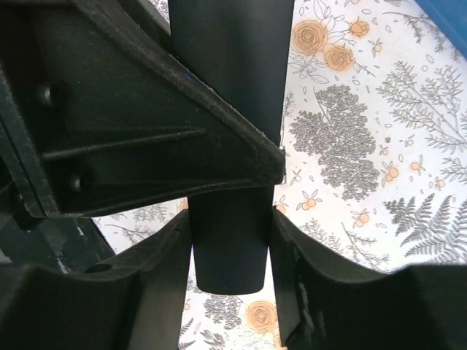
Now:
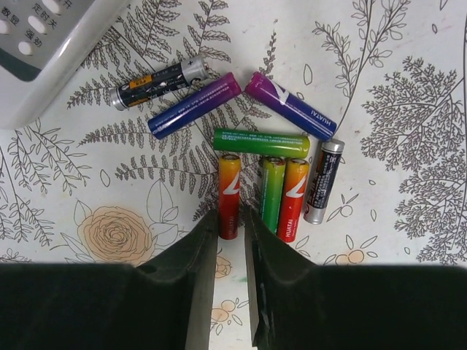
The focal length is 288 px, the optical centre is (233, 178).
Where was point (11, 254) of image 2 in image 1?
[146, 229]
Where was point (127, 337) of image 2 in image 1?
on the gripper
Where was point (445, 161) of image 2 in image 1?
[333, 147]
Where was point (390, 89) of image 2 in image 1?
[297, 123]
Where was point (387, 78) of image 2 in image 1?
[295, 119]
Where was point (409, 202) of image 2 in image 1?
[325, 169]
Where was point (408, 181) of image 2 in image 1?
[320, 159]
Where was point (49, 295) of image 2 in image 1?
on the gripper
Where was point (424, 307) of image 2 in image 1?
on the gripper
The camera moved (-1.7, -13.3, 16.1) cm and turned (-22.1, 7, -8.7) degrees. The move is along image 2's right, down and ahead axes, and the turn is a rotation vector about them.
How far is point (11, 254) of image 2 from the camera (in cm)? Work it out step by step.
In image 1: (146, 229)
Lens distortion: small
Without the rotation = (146, 229) rotated by (22.1, -7, 8.7) degrees = (105, 99)
Parallax in y = 99 - 254 = -155 px
Pixels from centre = 99 - 178 = -79 px
Depth = (focal length × move down - pixels from centre × move ahead) / parallax = (288 × (-13.3) - (-79) × 16.1) / (-155) = (-3830.4 - (-1271.9)) / (-155) = -2558.5 / (-155) = 16.5 cm
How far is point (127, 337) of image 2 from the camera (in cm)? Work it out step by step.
In image 1: it moves with the camera, so can't triangulate
Depth ≈ 3.9 cm
